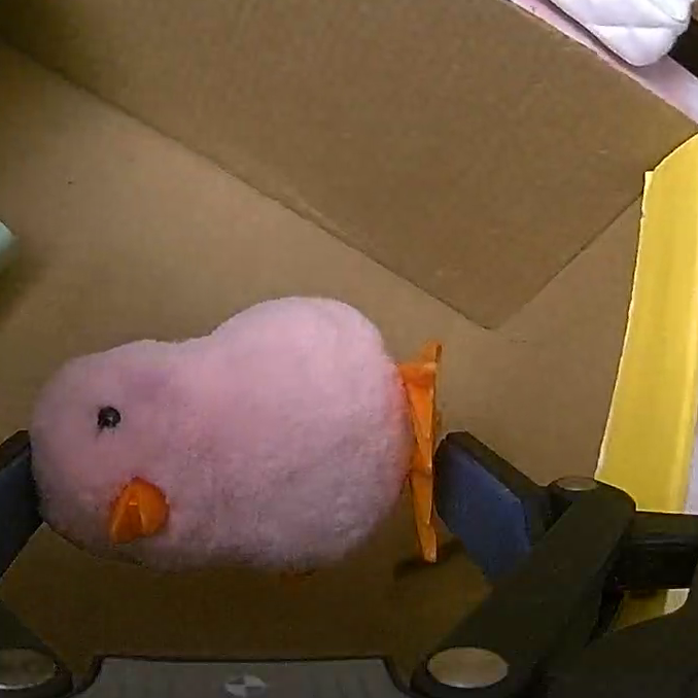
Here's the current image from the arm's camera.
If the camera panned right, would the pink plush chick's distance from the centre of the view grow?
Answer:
Yes
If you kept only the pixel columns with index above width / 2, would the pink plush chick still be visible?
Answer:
No
